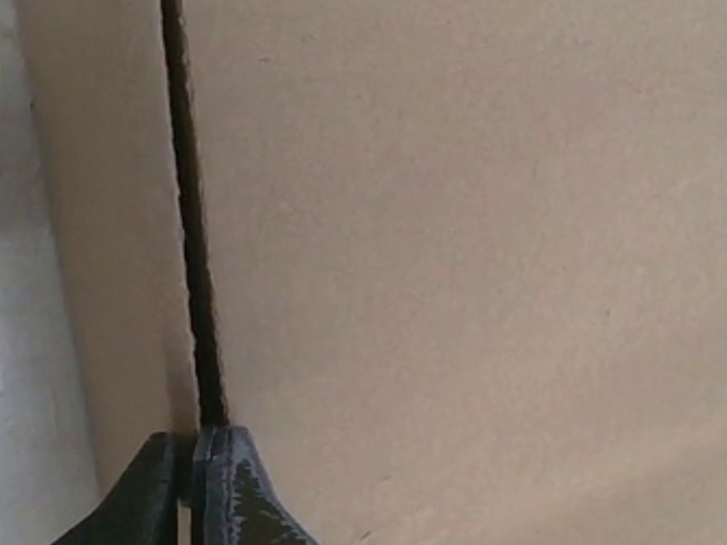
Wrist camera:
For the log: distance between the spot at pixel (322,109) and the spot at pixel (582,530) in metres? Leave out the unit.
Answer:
0.125
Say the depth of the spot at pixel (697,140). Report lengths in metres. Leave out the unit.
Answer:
0.191
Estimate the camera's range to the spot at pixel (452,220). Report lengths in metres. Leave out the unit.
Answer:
0.158
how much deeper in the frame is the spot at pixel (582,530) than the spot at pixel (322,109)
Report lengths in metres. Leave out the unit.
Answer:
0.078
